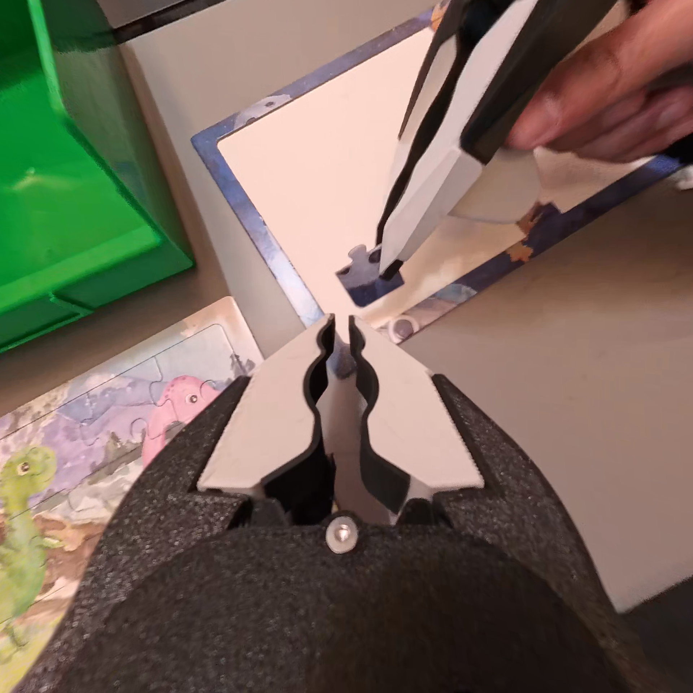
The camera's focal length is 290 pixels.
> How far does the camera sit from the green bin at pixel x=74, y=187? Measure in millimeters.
215 mm
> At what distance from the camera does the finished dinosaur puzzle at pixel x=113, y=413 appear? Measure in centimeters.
17.5 cm
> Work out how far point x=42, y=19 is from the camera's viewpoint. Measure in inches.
4.2 in
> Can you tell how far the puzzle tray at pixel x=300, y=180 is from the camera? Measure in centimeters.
20.5 cm
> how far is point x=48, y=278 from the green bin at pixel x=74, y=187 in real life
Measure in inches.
5.0 in
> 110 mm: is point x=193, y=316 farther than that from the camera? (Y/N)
Y
